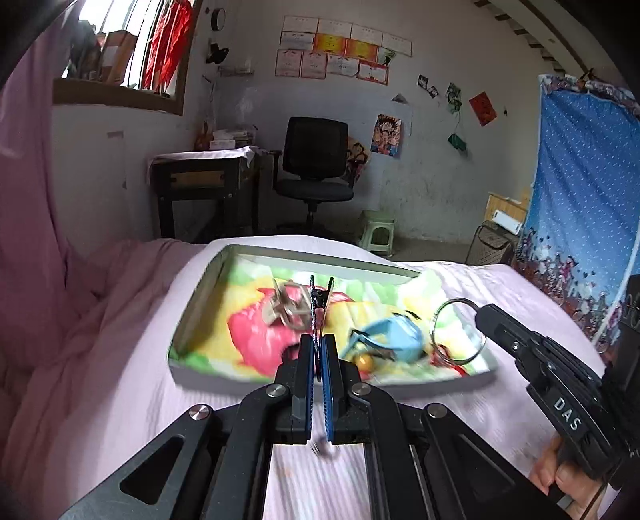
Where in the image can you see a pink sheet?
[119,379]

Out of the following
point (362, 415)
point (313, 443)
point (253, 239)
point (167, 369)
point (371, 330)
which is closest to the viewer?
point (362, 415)

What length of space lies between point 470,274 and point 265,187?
1.767 m

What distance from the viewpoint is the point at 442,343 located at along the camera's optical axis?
301mm

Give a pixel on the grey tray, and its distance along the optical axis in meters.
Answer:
(184,315), 0.213 meters

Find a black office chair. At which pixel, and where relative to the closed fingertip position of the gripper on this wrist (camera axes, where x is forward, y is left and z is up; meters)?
[314,168], offset (1.549, 0.011, 0.842)

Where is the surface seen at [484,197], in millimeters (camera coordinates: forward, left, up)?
(2196, -1895, 919)

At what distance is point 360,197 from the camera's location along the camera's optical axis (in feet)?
6.893

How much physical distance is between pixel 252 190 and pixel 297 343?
1.888m

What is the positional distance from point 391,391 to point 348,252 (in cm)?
37.5

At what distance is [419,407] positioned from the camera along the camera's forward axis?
207 millimetres

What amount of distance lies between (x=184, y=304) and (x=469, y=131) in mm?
2761

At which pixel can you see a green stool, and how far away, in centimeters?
(378, 234), 183.6 centimeters

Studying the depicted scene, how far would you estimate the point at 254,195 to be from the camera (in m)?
1.916

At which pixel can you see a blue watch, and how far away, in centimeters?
(394, 340), 25.0 centimeters

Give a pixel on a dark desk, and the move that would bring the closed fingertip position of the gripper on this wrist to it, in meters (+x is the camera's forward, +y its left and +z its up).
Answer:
(199, 192), offset (0.711, 0.452, 0.372)

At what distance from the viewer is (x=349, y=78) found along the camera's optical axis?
5.044ft

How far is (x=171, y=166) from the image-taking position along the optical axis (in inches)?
29.76

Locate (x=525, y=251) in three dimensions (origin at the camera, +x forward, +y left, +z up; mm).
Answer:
(1061, -1245, 166)

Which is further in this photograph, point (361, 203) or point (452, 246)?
point (452, 246)

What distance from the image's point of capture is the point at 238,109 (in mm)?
1557

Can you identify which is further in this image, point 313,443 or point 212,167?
point 212,167

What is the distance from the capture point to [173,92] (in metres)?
0.774
